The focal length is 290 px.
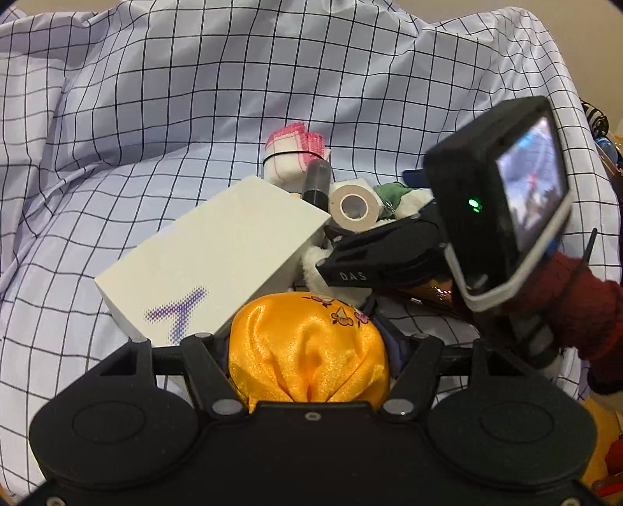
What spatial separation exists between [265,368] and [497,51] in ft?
1.74

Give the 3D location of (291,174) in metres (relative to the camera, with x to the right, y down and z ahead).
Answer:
(-0.026, -0.088, 0.312)

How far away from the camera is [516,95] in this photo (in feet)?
1.15

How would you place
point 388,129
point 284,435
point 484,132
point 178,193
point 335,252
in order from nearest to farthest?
point 284,435 < point 484,132 < point 335,252 < point 178,193 < point 388,129

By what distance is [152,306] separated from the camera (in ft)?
0.50

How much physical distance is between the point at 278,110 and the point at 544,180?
352 mm

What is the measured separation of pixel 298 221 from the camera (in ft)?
0.78

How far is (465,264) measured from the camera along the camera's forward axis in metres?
0.11

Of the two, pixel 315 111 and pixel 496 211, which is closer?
pixel 496 211

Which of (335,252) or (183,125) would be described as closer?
(335,252)

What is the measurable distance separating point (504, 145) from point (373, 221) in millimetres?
181

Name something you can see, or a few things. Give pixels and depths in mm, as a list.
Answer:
- orange satin pouch [308,358]: 98 mm
- checked cloth [164,129]: 320 mm

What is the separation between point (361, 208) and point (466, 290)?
0.17 m

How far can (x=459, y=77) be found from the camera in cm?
33.3

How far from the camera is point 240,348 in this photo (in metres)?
0.10

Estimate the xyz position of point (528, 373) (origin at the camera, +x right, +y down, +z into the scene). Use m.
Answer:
(0.064, 0.035, 0.063)

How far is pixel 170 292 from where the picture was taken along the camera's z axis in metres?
0.16

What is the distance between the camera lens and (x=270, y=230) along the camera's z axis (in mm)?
223
